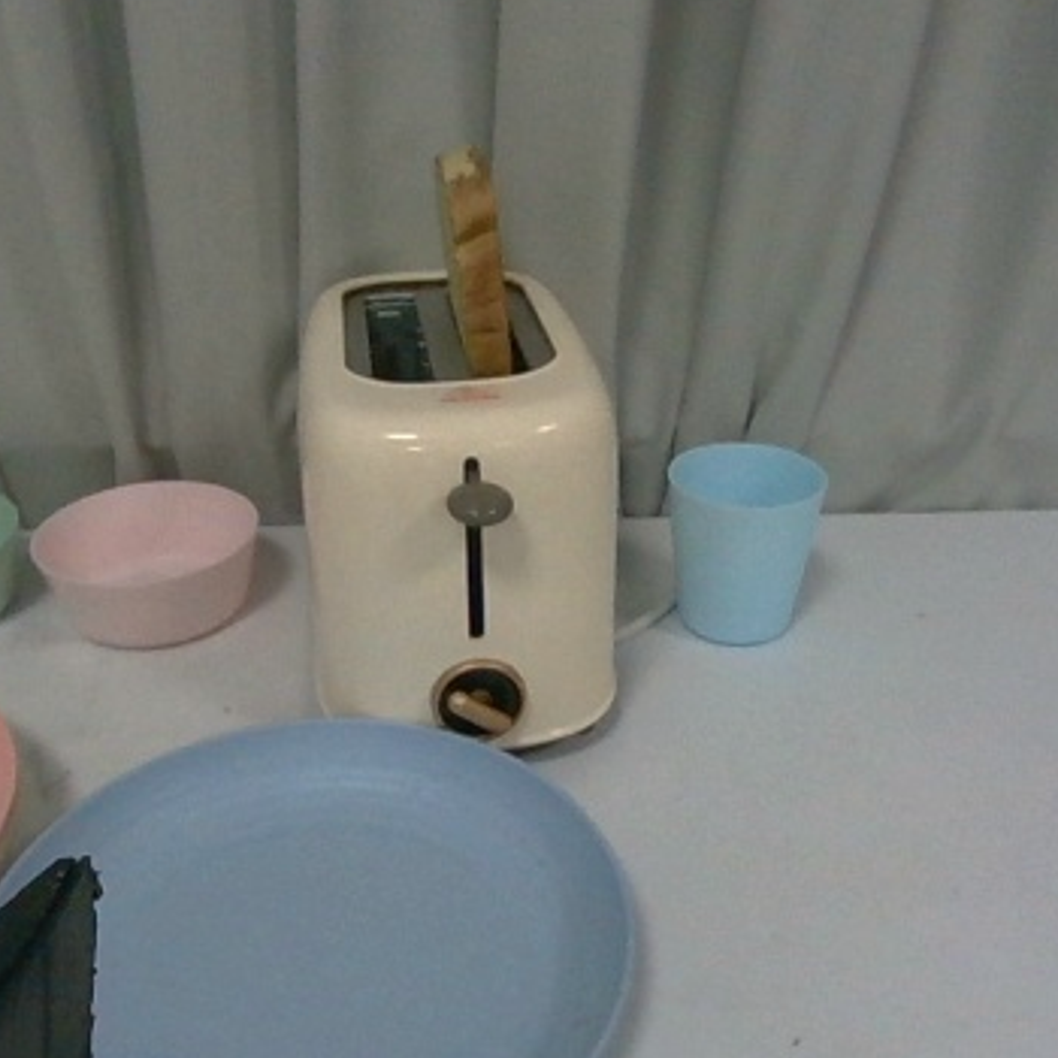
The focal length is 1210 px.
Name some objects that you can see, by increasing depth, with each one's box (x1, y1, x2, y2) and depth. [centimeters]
1. cream toaster: [299, 272, 617, 750]; 46.3 cm
2. bread slice: [435, 145, 511, 378]; 49.4 cm
3. light blue cup: [668, 441, 828, 644]; 55.8 cm
4. pink bowl: [30, 481, 257, 647]; 67.3 cm

